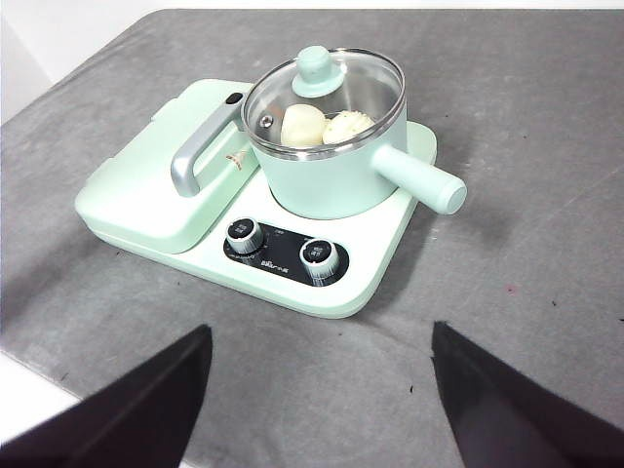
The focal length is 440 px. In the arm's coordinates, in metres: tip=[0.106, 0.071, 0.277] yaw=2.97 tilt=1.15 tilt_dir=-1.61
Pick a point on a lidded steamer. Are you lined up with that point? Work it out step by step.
Lidded steamer: at (331, 165)
Where the gripper would land, going straight down: below the image
Error right in the image: about -0.024 m
Error up in the image: about 0.240 m
Image right, in the arm's axes = (cos(yaw), sin(yaw)) = (cos(2.97), sin(2.97)) = (-0.985, 0.171)
Image up, in the arm's axes = (-sin(yaw), cos(yaw)) = (-0.171, -0.985)
Move = error right * image right + error up * image up = -0.024 * (-0.985, 0.171) + 0.240 * (-0.171, -0.985) = (-0.017, -0.241) m
Target = tip + move = (0.106, 0.071) + (-0.017, -0.241) = (0.089, -0.170) m
Distance to move = sqrt((-0.017)^2 + (-0.241)^2) = 0.242 m
Lined up (within 0.02 m)? 0.242 >= 0.02, so no
